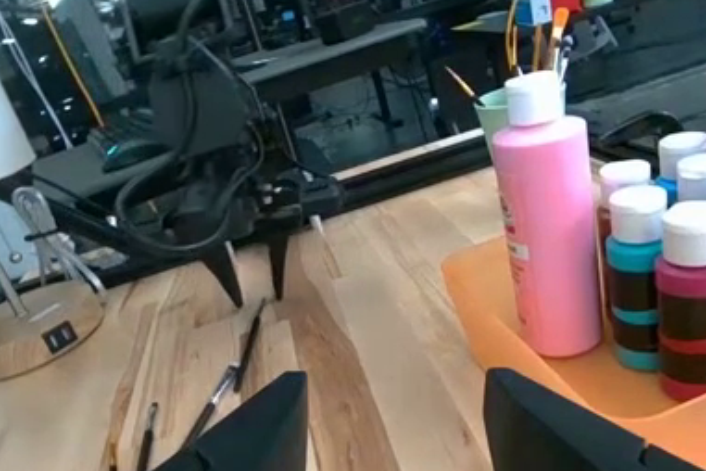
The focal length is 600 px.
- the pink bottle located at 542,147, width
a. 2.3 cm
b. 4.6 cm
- b
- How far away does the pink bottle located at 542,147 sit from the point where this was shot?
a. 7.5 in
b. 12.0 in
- b
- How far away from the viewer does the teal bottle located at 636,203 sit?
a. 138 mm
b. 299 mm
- b
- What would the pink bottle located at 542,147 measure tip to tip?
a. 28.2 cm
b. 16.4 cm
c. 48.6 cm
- b
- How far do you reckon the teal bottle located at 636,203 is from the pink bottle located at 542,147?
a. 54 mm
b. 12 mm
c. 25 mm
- a
